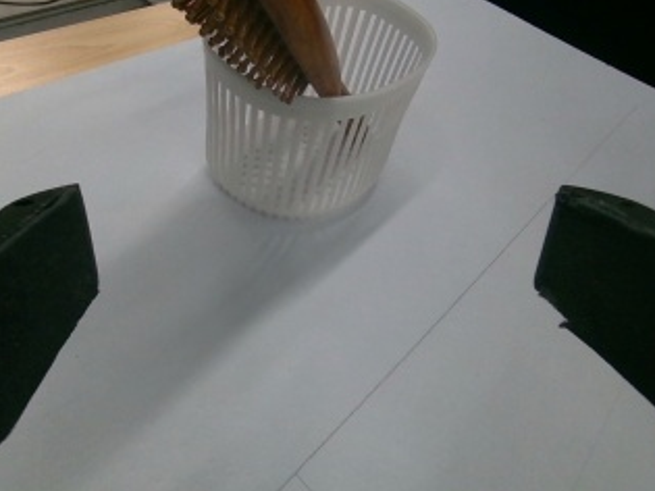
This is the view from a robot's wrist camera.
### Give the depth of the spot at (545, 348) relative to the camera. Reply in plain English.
The distance from the camera to the spot at (545, 348) comes out to 26.3 centimeters.

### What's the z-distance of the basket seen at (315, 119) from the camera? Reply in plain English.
Measured from the camera, the basket seen at (315, 119) is 20.7 centimeters away.

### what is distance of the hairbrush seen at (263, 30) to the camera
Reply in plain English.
The estimated depth of the hairbrush seen at (263, 30) from the camera is 15.9 centimeters.

